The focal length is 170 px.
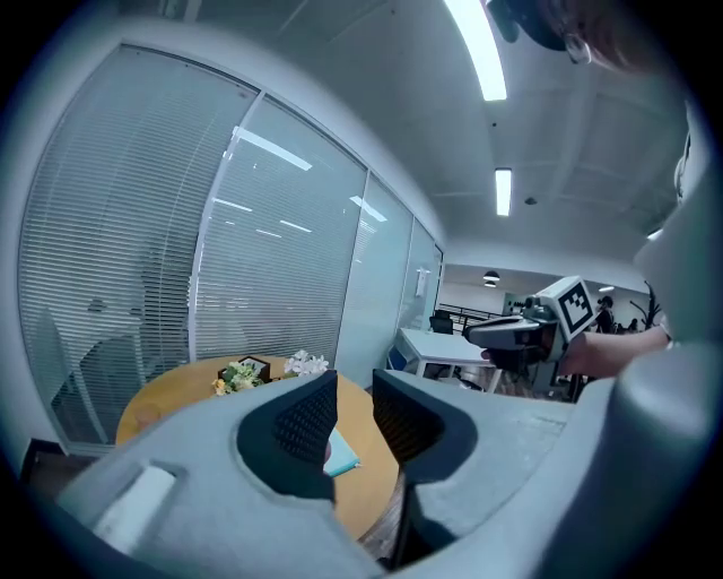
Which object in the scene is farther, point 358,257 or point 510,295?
point 510,295

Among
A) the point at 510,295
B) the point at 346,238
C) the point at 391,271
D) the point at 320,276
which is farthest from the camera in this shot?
the point at 510,295

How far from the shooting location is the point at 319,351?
136.3cm

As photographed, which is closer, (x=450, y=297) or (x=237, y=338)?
(x=237, y=338)

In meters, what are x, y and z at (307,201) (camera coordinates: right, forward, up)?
(-0.355, 1.098, 0.601)

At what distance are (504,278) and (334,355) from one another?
538.6 centimetres

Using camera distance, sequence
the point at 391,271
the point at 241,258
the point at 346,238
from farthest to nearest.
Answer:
the point at 391,271 > the point at 346,238 > the point at 241,258

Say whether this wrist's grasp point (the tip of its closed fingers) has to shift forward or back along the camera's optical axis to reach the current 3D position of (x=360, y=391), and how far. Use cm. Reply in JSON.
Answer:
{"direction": "forward", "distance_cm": 67.9}

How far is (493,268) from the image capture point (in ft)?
11.570

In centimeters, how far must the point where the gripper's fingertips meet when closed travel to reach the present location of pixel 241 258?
101.1

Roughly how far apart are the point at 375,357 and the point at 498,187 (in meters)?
2.931

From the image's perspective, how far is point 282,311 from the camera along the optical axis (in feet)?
3.559

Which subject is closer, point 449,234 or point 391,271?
point 391,271

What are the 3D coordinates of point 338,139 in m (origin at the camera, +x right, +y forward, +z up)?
(-0.168, 1.152, 1.230)

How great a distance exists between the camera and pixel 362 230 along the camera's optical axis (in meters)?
1.567

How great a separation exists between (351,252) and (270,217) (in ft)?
2.481

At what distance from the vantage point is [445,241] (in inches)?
155.84

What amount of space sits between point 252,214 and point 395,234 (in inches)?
65.03

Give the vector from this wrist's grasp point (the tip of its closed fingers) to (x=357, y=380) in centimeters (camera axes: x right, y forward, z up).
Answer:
(-2.0, 175.7, -104.8)

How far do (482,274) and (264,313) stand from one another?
18.101 ft

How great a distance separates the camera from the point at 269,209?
0.913 metres

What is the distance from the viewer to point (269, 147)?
81.1 cm

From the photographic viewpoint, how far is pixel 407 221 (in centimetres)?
227.4

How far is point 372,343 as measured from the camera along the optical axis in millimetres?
1978

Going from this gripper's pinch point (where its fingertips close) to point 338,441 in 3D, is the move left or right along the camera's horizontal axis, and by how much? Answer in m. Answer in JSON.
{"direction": "left", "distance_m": 0.072}

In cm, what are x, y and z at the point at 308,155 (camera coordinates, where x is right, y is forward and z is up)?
(-35.8, 102.8, 95.6)

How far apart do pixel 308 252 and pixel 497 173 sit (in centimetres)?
247.7
